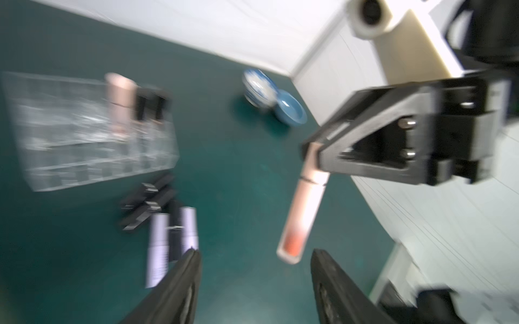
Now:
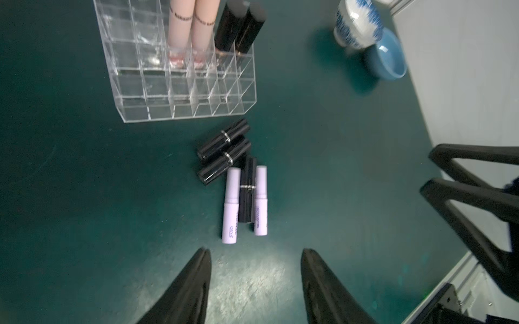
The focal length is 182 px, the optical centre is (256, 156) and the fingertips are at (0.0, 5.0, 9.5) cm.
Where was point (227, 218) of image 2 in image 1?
[151, 262]
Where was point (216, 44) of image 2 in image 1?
[138, 119]
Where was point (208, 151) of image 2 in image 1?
[130, 202]
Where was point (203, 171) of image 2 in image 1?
[125, 221]
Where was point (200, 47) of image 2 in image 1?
[122, 122]
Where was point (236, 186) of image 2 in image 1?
[162, 230]
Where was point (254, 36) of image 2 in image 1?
[168, 109]
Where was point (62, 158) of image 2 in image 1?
out of view
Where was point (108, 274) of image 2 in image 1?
out of view
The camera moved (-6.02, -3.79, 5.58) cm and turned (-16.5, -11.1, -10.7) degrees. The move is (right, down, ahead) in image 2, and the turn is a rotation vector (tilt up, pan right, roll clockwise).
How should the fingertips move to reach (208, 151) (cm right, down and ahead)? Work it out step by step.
Match in image 1: (130, 202)
Lens distortion: small
Without the rotation = (130, 202) rotated by (16.5, 11.1, 10.7) degrees = (177, 129)
Parallax in x = 177 - 208 = -31 px
Pixels from centre = 177 - 256 = -79 px
Depth = (focal length × move right - pixels from centre × move ahead) / parallax = (182 × (-6.02) - (-79) × 5.58) / (-31) = (-1095.64 - (-440.82)) / (-31) = -654.82 / (-31) = 21.1 cm
Right of the camera = (x - centre x) × depth / focal length = (208 - 256) × 21.1 / 182 = -5.6 cm
Down from the camera = (y - centre y) × depth / focal length = (151 - 156) × 21.1 / 182 = -0.6 cm
Offset = (right, down, depth) - fingertips = (-5.6, -0.6, 21.1) - (0.0, 5.0, 9.5) = (-5.6, -5.6, 11.6) cm
Between the fingers? no
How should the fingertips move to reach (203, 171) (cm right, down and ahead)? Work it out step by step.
Match in image 1: (125, 221)
Lens distortion: small
Without the rotation = (125, 221) rotated by (16.5, 11.1, 10.7) degrees = (173, 144)
Parallax in x = 173 - 203 = -30 px
Pixels from centre = 173 - 256 = -83 px
Depth = (focal length × move right - pixels from centre × move ahead) / parallax = (182 × (-6.02) - (-83) × 5.58) / (-30) = (-1095.64 - (-463.14)) / (-30) = -632.5 / (-30) = 21.1 cm
Right of the camera = (x - centre x) × depth / focal length = (203 - 256) × 21.1 / 182 = -6.1 cm
Down from the camera = (y - centre y) × depth / focal length = (171 - 156) × 21.1 / 182 = 1.7 cm
Offset = (right, down, depth) - fingertips = (-6.1, 1.7, 21.1) - (0.0, 5.0, 9.5) = (-6.1, -3.3, 11.6) cm
Between the fingers? no
